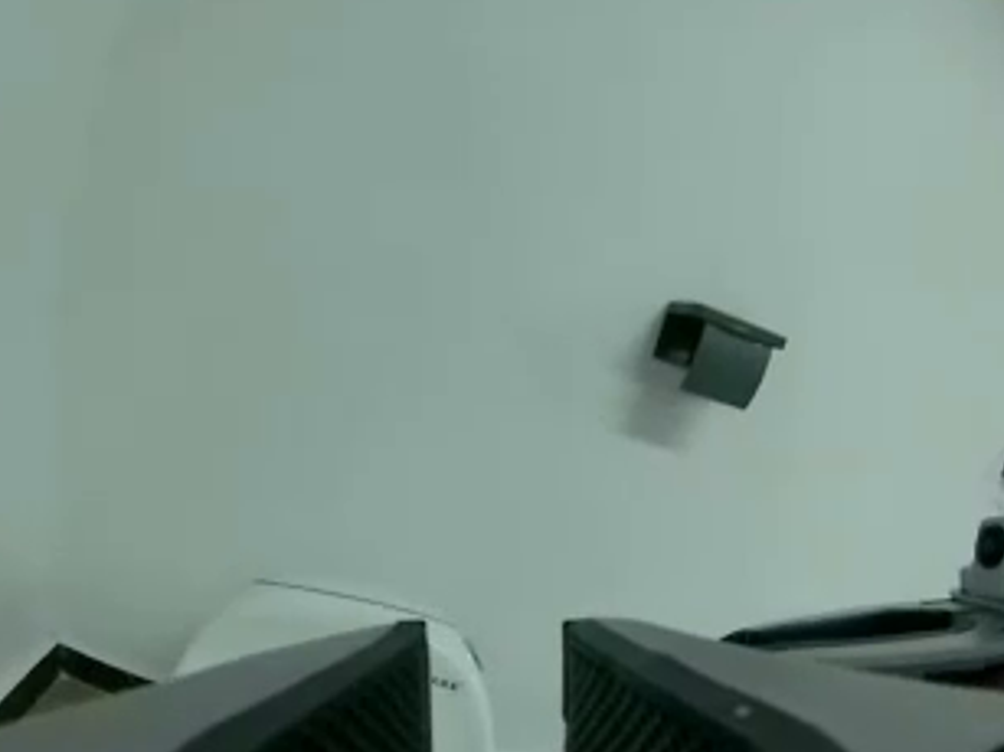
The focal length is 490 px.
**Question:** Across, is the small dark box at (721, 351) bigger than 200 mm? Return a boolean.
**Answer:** false

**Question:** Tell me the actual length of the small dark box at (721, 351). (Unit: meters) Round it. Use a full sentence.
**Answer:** Judging from the image, the small dark box at (721, 351) is about 0.18 m long.

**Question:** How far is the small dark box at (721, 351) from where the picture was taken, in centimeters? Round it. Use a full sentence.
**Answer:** Looking through the camera, the small dark box at (721, 351) is about 71 cm away.

